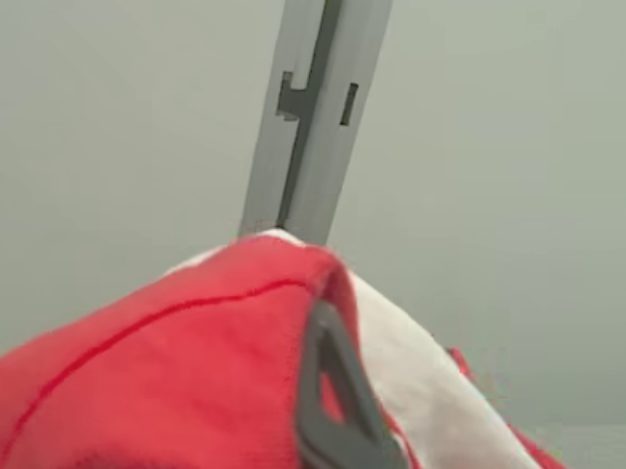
how far is it the surface at column 96, row 292 to the surface at column 13, row 26
Answer in inches. Answer in a sentence.
Measured point to point, the surface at column 96, row 292 and the surface at column 13, row 26 are 8.8in apart.
I wonder if the surface at column 388, row 159 is further away from the camera than the surface at column 84, row 111. Write 1 for yes and 0 for no.
1
Which one is closer to the lens, the surface at column 479, row 298 or the surface at column 111, row 202, in this image? Answer in a sentence.
Looking at the surface at column 479, row 298 and the surface at column 111, row 202, the camera sits closer to the surface at column 111, row 202.
camera to the surface at column 96, row 292 longer than camera to the surface at column 13, row 26? Write 1 for yes and 0 for no.
1
Checking: how far is the surface at column 148, row 53 from my camera right now? Answer in inches. Answer in a sentence.
The distance from the camera to the surface at column 148, row 53 is 22.8in.
Estimate how far the surface at column 148, row 53 lies from the surface at column 111, row 202 in the physical scene. Answer in inches. Answer in a sentence.
The distance of the surface at column 111, row 202 from the surface at column 148, row 53 is about 4.8in.
The surface at column 388, row 159 and the surface at column 84, row 111: distance? Answer in inches. Answer in a sentence.
The straight-line distance between the surface at column 388, row 159 and the surface at column 84, row 111 is 10.2in.
